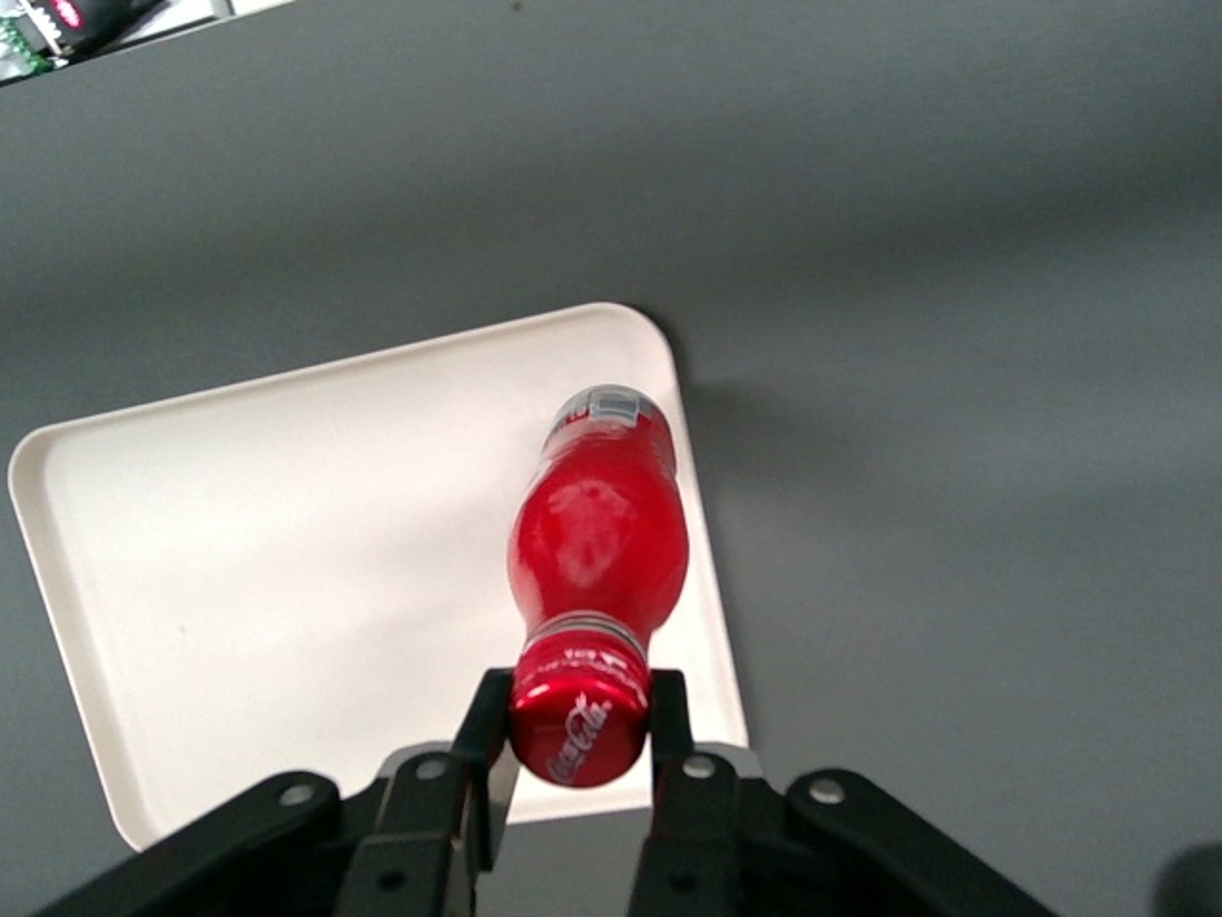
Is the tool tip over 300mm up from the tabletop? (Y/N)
N.
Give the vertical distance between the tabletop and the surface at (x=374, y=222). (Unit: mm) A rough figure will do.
0
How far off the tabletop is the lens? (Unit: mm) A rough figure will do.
374
